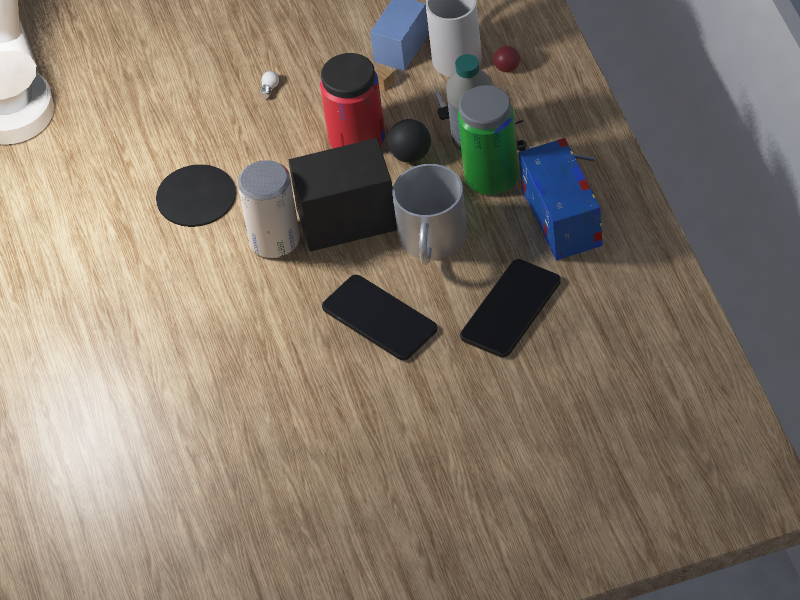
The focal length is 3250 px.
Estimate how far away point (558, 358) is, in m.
4.00
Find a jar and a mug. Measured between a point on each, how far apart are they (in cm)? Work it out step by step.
Jar: pixel (351, 100), depth ~ 415.5 cm
Mug: pixel (430, 212), depth ~ 416.6 cm
Offset across the image ~ 17.5 cm
Depth offset = 416.6 - 415.5 = 1.1 cm
Distance = sqrt(offset across the image**2 + depth offset**2) = sqrt(17.5**2 + 1.1**2) = 17.5 cm
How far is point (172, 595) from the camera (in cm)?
383.0
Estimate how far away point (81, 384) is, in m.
4.04
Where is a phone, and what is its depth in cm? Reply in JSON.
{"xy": [510, 308], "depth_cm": 405.0}
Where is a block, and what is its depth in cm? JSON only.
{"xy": [385, 77], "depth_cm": 429.9}
